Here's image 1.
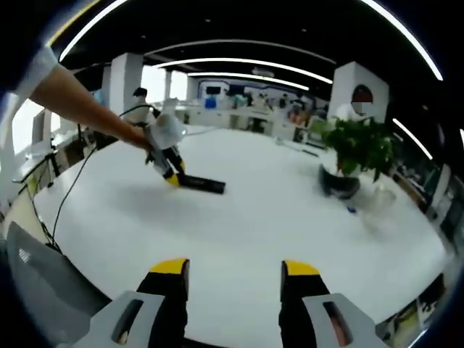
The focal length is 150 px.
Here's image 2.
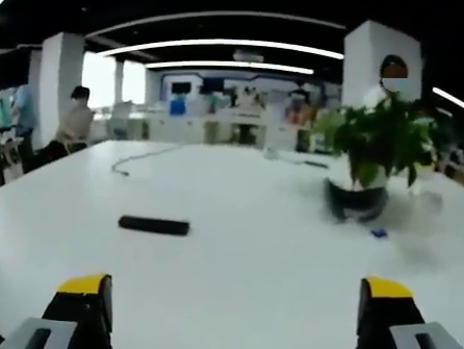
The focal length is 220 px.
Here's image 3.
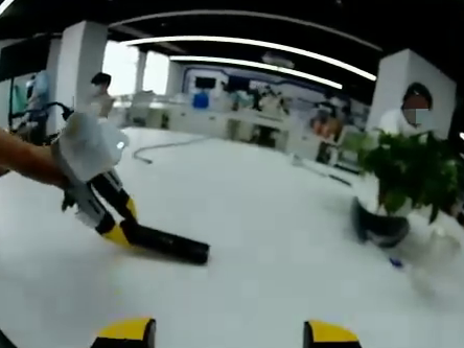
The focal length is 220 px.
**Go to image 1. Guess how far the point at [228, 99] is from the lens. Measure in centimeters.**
Around 305 cm.

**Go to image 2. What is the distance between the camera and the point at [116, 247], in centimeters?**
34 cm, roughly.

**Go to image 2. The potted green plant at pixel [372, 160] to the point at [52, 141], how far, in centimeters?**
It comes to 246 cm.

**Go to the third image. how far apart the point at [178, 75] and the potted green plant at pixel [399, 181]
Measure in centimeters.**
Around 537 cm.

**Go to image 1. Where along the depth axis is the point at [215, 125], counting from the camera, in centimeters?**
The point at [215, 125] sits about 254 cm away.

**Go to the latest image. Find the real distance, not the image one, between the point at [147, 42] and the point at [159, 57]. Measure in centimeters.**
About 59 cm.

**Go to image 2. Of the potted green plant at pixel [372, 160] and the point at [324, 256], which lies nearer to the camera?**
The point at [324, 256] is closer to the camera.

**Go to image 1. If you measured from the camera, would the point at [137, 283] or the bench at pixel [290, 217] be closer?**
The nearer one is the point at [137, 283].

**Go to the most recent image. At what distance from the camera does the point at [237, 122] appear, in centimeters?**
Roughly 307 cm.

